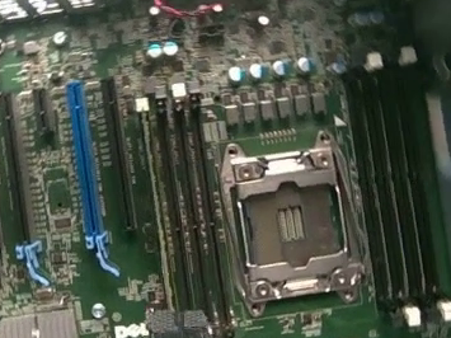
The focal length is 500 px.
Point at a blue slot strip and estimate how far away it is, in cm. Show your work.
Location: (75, 95)
Edges: (69, 83), (104, 269)
Size in pixels = √((104 - 69)² + (269 - 83)²) = 189 px
Actual size ≈ 11.0 cm
Distance from the camera = focal length · actual size / size in pixels = 500 · 11.0 / 189 = 29.1 cm
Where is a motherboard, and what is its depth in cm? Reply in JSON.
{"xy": [220, 156], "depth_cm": 30.2}
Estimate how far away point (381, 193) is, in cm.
29.7
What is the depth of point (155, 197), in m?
0.300
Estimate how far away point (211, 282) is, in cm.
29.7
